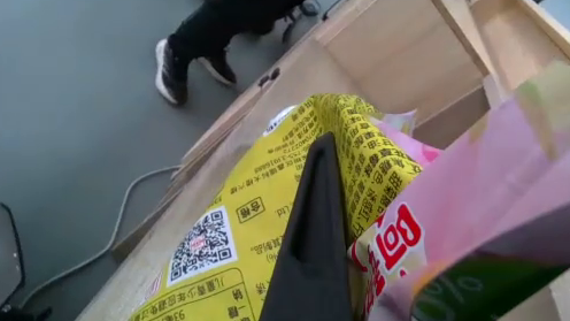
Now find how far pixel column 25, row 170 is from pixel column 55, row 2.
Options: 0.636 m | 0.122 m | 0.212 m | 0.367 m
0.636 m
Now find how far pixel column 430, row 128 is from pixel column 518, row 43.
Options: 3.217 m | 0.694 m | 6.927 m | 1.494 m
0.694 m
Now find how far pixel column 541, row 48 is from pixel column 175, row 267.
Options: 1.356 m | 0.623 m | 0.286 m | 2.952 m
1.356 m
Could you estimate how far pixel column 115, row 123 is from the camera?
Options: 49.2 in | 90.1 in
49.2 in
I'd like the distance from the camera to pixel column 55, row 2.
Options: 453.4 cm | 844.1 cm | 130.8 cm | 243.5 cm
130.8 cm
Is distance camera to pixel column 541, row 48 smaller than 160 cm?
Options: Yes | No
Yes
